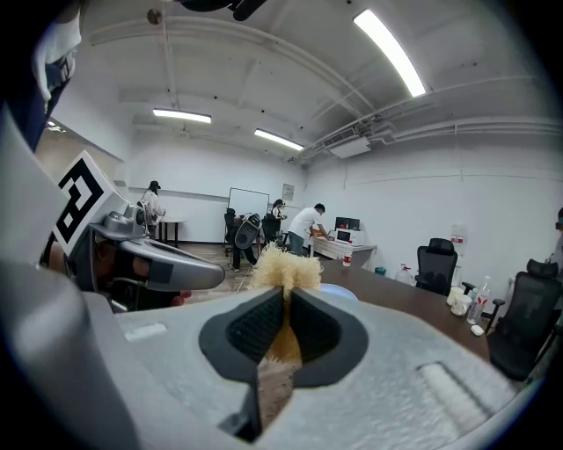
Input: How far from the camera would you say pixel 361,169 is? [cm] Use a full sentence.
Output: Pixel 361,169 lies at roughly 338 cm from the camera.
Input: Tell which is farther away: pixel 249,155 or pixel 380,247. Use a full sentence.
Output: Of the pair pixel 249,155 and pixel 380,247, the one farther out is pixel 249,155.
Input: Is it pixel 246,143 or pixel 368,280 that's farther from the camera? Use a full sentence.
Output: Depth comparison of pixel 246,143 and pixel 368,280: the farther is pixel 246,143.
